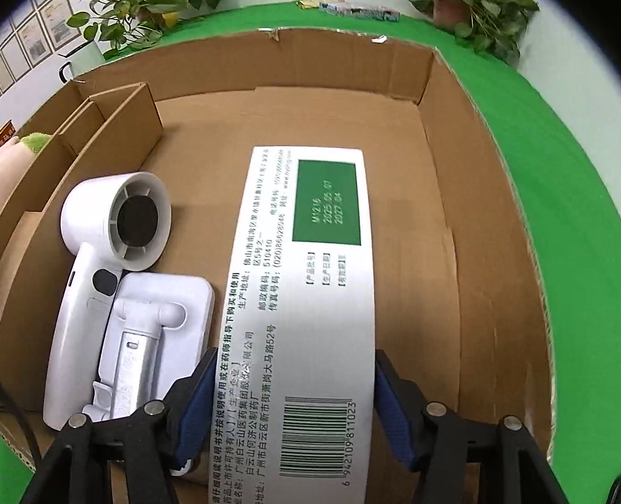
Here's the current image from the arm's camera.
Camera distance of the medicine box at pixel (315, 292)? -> 11.2 cm, roughly.
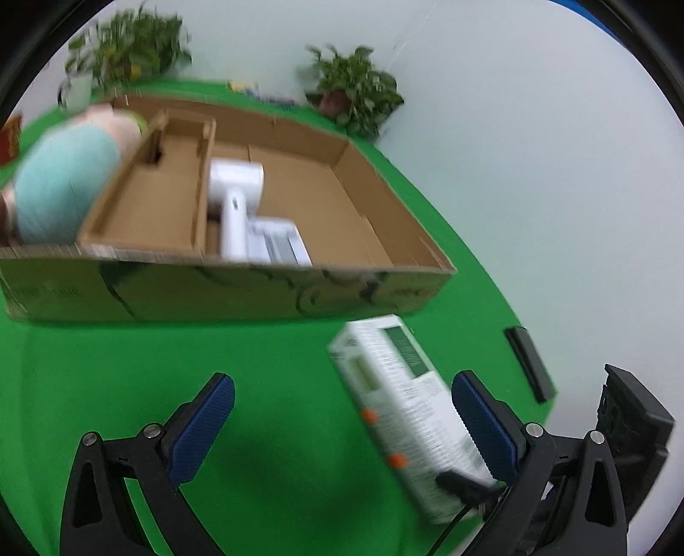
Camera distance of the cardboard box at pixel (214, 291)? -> 15.0 cm, roughly.
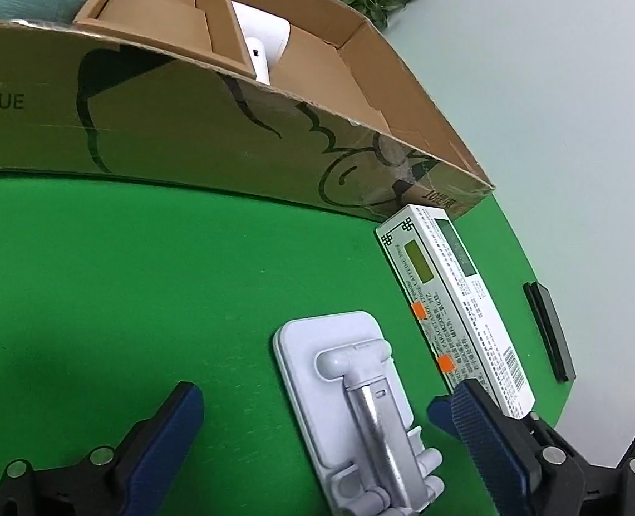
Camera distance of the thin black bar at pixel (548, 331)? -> 41.6 cm, roughly.
